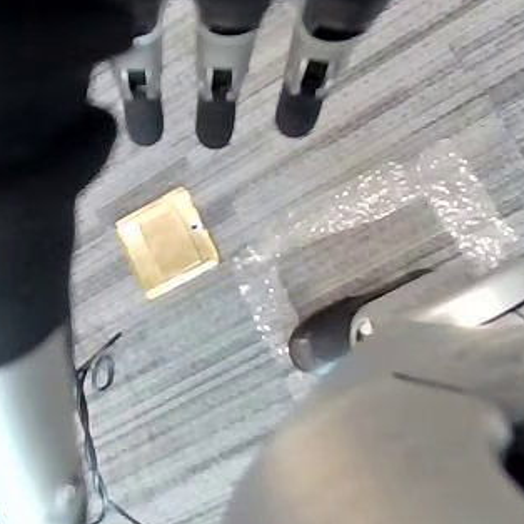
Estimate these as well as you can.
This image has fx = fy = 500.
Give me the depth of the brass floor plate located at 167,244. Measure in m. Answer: 0.654 m.
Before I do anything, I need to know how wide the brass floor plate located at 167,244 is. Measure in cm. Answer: 10.9 cm.
